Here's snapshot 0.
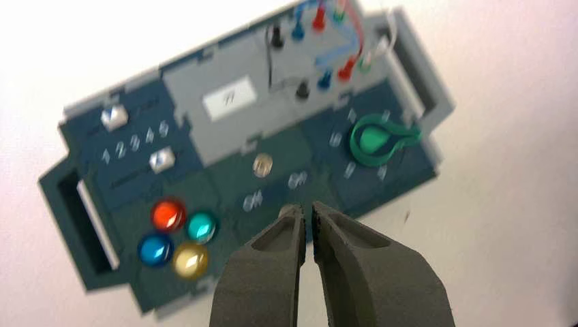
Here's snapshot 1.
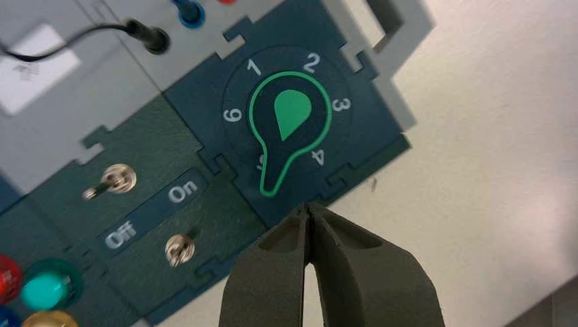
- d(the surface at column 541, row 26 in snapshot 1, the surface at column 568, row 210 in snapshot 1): 18.0 cm.
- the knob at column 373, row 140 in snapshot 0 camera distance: 26.4 cm.
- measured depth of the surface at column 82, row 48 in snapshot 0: 37.1 cm.
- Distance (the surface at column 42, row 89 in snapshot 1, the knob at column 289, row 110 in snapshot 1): 13.3 cm.
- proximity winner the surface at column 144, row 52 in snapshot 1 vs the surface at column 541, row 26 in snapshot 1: The surface at column 144, row 52 in snapshot 1.
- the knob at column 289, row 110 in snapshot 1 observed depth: 14.6 cm.
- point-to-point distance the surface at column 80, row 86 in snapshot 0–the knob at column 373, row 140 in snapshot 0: 36.1 cm.
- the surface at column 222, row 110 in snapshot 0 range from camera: 28.4 cm.
